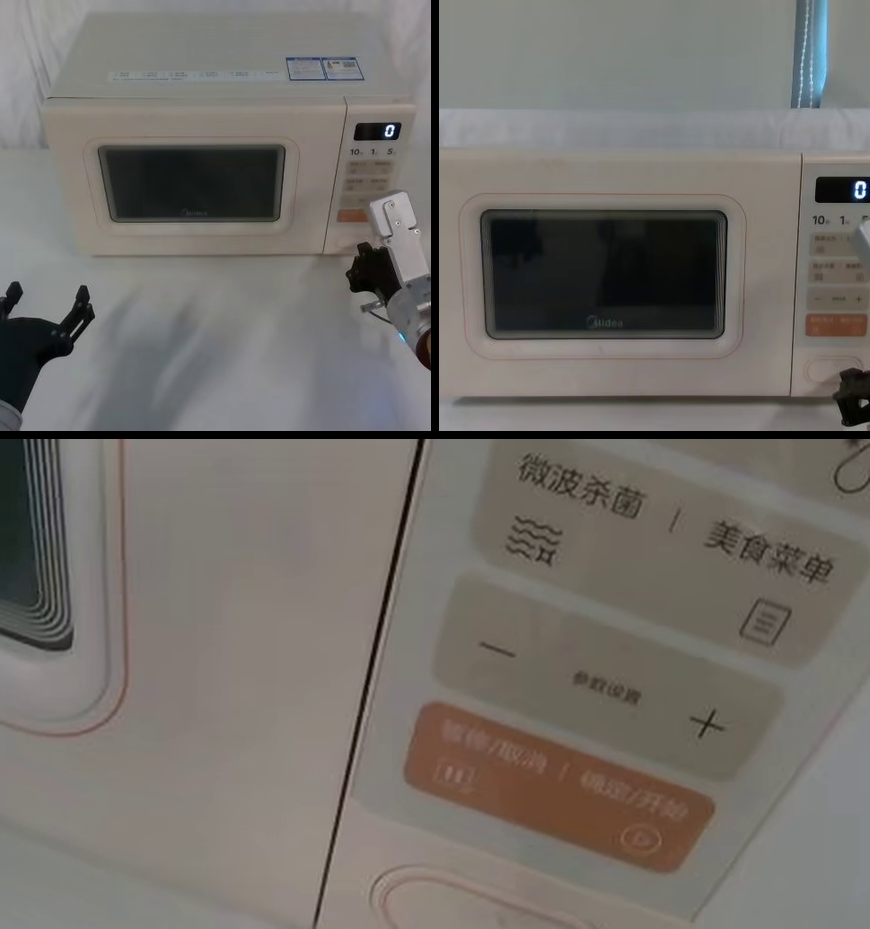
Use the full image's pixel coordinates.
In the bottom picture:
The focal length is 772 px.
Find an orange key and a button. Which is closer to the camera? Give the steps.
Orange key: at (543, 793), depth: about 15.0 cm
Button: at (490, 922), depth: about 17.6 cm
Compare the depths: 15.0 < 17.6
Closer to the camera: orange key
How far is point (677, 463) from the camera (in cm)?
11.0
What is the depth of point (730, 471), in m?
0.109
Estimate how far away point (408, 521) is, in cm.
12.3
